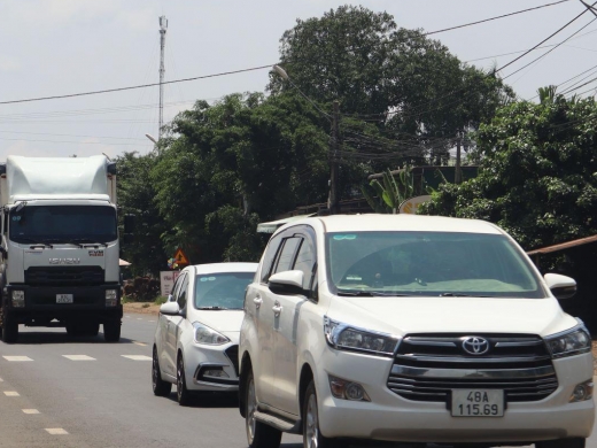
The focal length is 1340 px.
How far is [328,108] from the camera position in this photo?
7717 cm

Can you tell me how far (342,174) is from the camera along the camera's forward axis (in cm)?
6804

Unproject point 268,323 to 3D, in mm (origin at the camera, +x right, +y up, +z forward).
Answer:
(-244, -796, 10729)

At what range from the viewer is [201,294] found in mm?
16460

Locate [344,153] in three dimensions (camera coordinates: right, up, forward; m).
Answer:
(2.27, 3.47, 66.19)

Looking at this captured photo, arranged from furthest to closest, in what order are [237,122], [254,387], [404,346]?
[237,122], [254,387], [404,346]

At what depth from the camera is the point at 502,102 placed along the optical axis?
8088cm

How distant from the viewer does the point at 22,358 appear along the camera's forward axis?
24.4 meters

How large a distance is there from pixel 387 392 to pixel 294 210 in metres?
54.1

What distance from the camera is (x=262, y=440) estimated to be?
10982 millimetres

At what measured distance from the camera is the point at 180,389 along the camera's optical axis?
1542cm

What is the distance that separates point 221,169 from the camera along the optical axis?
62672mm

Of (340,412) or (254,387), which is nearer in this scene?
(340,412)

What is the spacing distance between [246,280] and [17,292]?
13.3 m

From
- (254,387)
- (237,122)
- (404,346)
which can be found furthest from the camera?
(237,122)

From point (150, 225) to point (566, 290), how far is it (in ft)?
208

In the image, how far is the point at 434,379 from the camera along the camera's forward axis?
8812mm

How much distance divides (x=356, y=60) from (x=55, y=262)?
171 ft

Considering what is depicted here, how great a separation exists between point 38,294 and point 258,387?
1888cm

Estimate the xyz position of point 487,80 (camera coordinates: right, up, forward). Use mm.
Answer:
(11027, 8366, 79516)

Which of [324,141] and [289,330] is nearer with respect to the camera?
[289,330]

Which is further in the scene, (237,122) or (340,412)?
(237,122)

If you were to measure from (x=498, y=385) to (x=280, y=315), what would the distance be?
2120 mm
